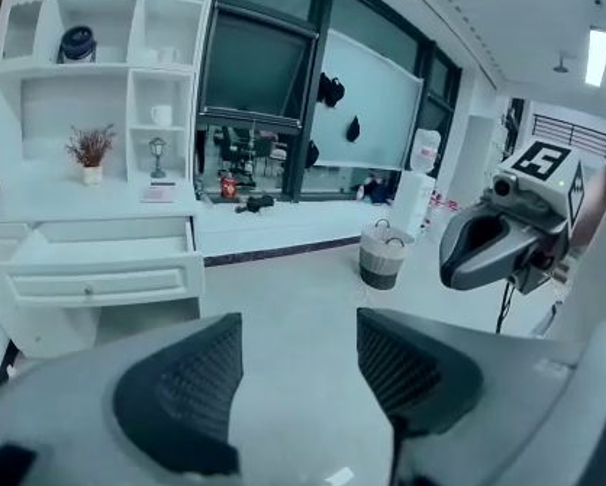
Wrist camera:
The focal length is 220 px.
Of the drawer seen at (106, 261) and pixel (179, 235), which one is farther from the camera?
Pixel (179, 235)
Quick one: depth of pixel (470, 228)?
0.7 ft
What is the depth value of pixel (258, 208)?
5.5 ft
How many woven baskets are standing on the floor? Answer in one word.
One
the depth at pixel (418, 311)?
5.1 ft
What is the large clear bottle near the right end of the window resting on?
It is resting on top of a white water dispenser.
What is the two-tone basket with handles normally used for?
Holding laundry or other household items
